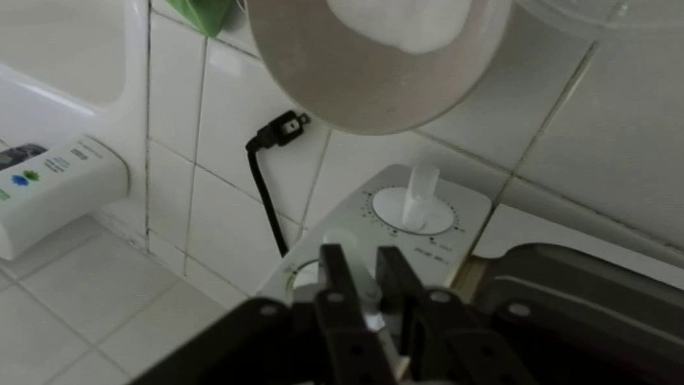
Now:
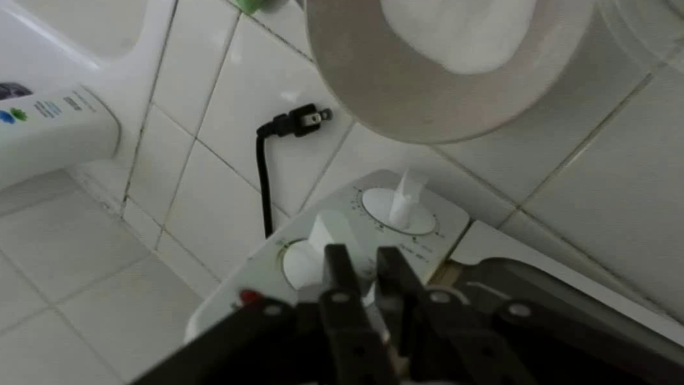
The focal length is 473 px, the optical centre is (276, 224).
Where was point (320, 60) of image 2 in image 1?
[275, 72]
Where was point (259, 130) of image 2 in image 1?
[247, 145]
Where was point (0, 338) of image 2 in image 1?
[51, 384]
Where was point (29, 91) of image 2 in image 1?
[44, 149]
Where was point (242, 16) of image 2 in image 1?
[209, 40]
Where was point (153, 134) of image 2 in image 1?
[157, 167]
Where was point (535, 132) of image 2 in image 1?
[510, 95]
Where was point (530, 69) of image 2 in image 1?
[479, 37]
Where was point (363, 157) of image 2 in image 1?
[351, 152]
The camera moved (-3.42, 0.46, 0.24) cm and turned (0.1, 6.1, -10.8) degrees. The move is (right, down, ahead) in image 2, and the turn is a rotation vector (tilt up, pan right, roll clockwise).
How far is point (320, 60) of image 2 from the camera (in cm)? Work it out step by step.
Same point in image 1: (275, 72)
Lens distortion: small
Without the rotation = (275, 72) rotated by (-0.1, -6.1, 10.8) degrees = (253, 70)
Disparity in x = 253 − 320 = -67 px
Pixels from centre = 253 − 276 = -23 px
Depth = (focal length × move right − pixels from centre × move ahead) ÷ disparity = (473 × (-3.42) − (-23) × 0.24) ÷ (-67) = (-1617.66 − (-5.52)) ÷ (-67) = -1612.14 ÷ (-67) = 24.1 cm
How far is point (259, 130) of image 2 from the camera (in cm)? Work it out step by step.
Same point in image 1: (247, 145)
Lens distortion: small
Without the rotation = (247, 145) rotated by (-0.1, -6.1, 10.8) degrees = (212, 136)
Disparity in x = 212 − 259 = -47 px
Pixels from centre = 212 − 276 = -64 px
Depth = (focal length × move right − pixels from centre × move ahead) ÷ disparity = (473 × (-3.42) − (-64) × 0.24) ÷ (-47) = (-1617.66 − (-15.36)) ÷ (-47) = -1602.3 ÷ (-47) = 34.1 cm
